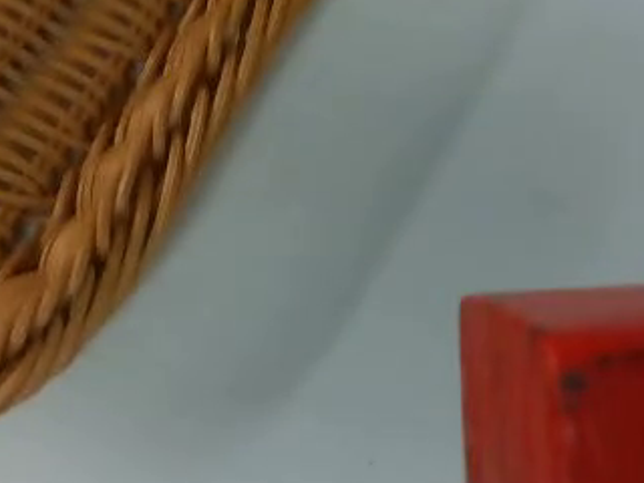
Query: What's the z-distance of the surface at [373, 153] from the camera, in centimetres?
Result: 33 cm
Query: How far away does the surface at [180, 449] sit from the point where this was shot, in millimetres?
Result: 301 mm
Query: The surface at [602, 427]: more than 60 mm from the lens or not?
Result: yep
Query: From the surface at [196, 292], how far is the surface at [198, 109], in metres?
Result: 0.07 m
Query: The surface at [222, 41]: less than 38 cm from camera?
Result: yep
